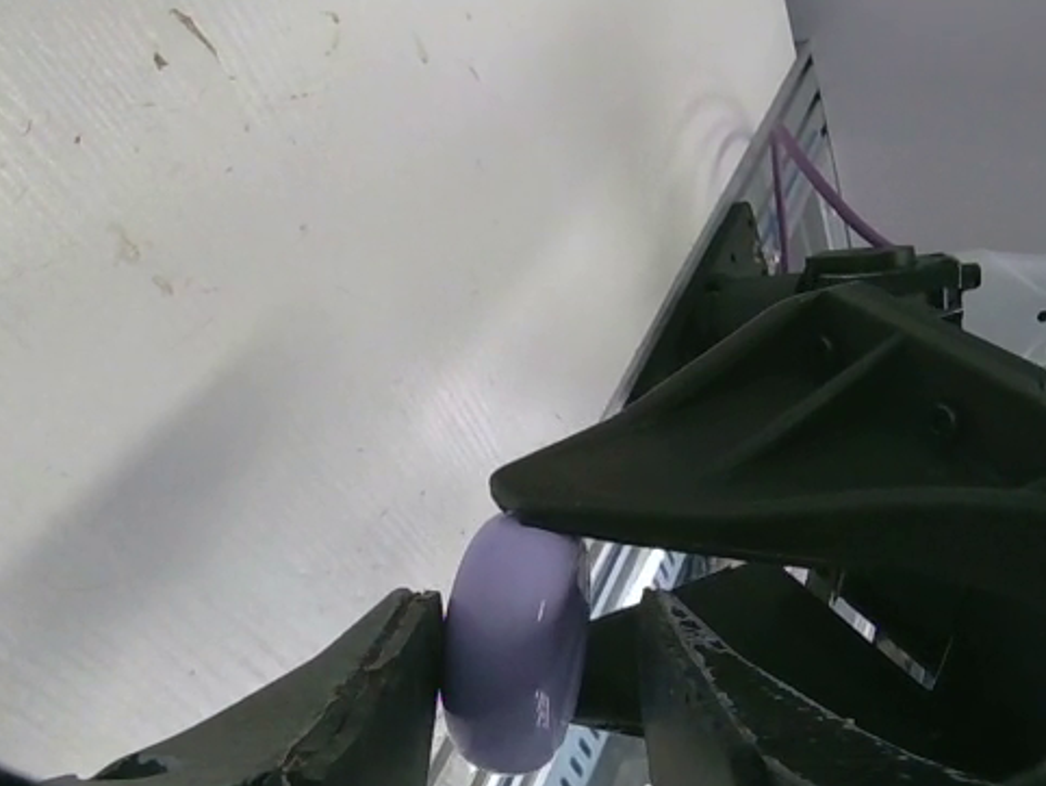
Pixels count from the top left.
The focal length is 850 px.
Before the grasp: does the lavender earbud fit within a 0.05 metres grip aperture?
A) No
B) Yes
B)
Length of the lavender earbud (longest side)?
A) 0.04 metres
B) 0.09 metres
A)
